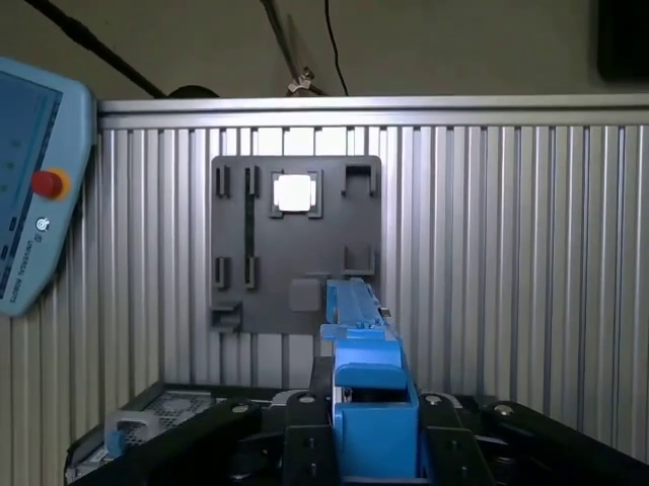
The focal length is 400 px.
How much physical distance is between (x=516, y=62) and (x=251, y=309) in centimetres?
123.4

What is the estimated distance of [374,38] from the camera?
1.277 meters

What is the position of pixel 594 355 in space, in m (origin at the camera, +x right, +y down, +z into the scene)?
(0.324, 0.129, 0.476)

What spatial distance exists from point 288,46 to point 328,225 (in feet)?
1.591

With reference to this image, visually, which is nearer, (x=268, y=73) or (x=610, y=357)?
(x=610, y=357)

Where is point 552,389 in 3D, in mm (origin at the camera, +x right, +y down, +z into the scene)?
(276, 170, 481)

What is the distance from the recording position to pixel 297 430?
3.97 inches

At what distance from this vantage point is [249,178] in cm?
47.3

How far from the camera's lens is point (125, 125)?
1.652ft

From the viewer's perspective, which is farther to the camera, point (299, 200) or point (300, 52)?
point (300, 52)

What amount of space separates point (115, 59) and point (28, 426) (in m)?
0.736

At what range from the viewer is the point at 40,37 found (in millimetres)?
1317

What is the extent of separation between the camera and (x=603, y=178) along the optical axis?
478 millimetres

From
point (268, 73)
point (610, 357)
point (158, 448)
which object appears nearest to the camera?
point (158, 448)

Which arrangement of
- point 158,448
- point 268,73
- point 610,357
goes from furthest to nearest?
point 268,73
point 610,357
point 158,448

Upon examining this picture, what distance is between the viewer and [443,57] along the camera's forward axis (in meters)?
1.268

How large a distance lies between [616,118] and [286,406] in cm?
54.4

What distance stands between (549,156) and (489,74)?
3.037 feet

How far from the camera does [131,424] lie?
1.208ft

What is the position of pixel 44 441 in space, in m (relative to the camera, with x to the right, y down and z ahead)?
(-0.362, 0.250, 0.513)

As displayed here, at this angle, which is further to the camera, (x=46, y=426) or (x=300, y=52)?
(x=300, y=52)

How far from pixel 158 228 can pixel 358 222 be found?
0.817 ft

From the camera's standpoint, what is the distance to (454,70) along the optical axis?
4.149ft
